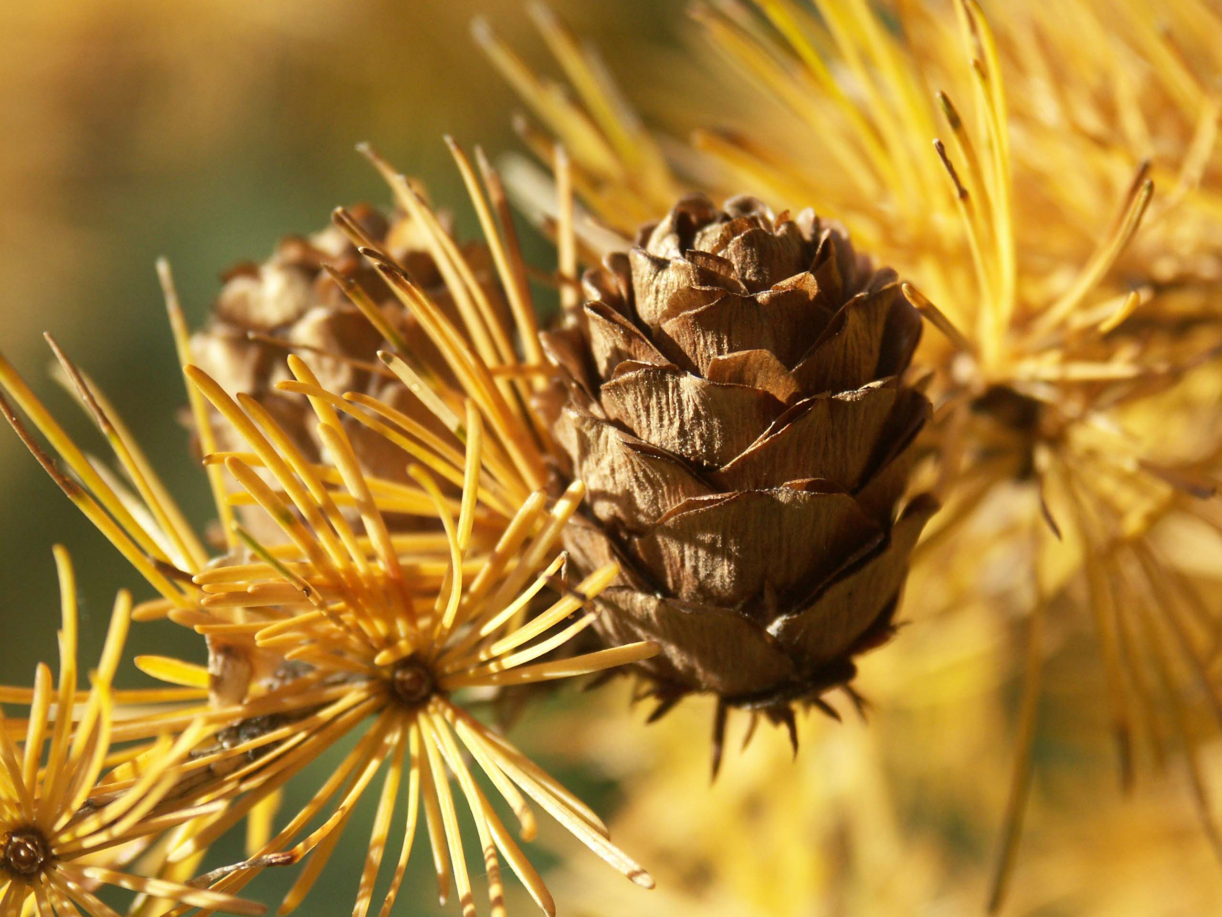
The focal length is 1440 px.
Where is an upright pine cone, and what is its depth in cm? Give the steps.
Position in the image: (744, 450)
Opposite edges: (726, 204), (763, 710)
Size in the image = √((763 − 726)² + (710 − 204)²) = 507 px
Physical size ≈ 2.9 cm
Depth = focal length × physical size / size in the image = 1440 × 2.9 / 507 = 8.2 cm
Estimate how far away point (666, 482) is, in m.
0.082
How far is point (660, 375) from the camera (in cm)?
8.0
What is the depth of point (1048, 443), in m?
0.110
